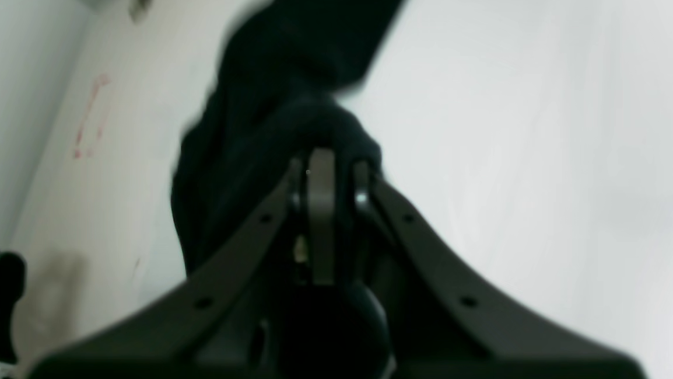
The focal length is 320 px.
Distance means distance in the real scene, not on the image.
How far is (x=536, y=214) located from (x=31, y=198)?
2.749 feet

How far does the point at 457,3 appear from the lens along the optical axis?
282 millimetres

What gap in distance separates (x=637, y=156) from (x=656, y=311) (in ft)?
0.294

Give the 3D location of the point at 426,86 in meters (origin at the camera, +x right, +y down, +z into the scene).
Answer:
(0.077, -0.089, 0.275)

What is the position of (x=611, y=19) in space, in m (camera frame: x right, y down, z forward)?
(0.192, -0.119, 0.220)

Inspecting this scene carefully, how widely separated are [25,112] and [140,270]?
61.1 centimetres

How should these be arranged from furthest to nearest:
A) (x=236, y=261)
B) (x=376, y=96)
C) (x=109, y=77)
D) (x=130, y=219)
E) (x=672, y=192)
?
(x=109, y=77)
(x=130, y=219)
(x=376, y=96)
(x=672, y=192)
(x=236, y=261)

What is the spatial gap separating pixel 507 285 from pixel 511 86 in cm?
14.6

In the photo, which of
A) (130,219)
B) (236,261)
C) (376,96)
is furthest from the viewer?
(130,219)

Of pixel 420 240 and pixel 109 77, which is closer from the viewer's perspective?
pixel 420 240

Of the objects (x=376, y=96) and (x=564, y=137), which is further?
(x=376, y=96)

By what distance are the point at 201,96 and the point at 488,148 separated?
0.372 meters

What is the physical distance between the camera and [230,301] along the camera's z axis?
0.058 meters

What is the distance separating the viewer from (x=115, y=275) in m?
0.409

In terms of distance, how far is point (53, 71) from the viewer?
28.54 inches

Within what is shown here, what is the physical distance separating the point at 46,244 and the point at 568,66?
73.7cm

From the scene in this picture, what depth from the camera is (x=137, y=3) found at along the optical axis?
65.9 cm

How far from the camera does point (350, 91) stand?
29.0 centimetres

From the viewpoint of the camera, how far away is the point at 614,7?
22.1cm

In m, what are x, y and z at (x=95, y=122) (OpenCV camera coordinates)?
(-0.439, -0.123, 0.580)

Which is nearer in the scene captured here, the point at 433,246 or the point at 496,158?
the point at 433,246

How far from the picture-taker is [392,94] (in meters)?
0.289

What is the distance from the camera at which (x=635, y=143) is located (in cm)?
19.5
